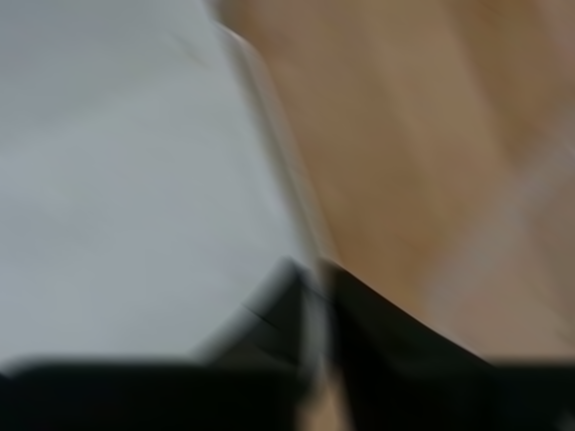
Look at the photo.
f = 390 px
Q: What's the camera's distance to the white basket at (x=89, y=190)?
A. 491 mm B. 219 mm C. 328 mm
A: B
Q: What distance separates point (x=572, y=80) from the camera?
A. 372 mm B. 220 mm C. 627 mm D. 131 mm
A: B
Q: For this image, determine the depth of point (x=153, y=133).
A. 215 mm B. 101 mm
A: A
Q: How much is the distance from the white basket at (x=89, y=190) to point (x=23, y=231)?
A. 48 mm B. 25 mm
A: A
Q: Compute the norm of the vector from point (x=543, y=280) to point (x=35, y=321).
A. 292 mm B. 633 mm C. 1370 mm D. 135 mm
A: A
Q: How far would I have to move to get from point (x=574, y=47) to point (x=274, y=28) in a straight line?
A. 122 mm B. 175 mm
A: B
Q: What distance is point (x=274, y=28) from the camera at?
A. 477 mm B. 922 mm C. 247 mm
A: C
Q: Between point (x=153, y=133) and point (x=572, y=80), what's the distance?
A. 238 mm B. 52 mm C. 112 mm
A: A
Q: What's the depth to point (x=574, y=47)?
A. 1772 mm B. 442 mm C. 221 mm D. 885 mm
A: C
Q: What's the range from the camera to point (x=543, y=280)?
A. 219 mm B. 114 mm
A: A
